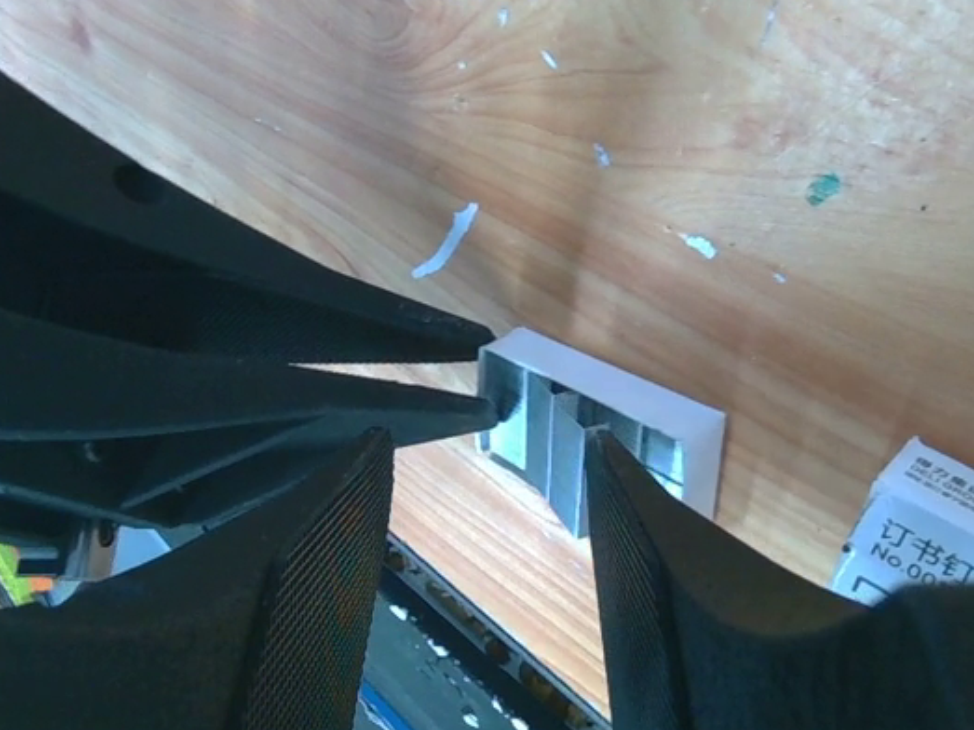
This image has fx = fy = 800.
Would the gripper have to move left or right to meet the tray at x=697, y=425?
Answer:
Right, no doubt.
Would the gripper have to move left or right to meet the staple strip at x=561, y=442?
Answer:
Right, no doubt.
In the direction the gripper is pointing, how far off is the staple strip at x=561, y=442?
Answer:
Approximately 1.0 cm.
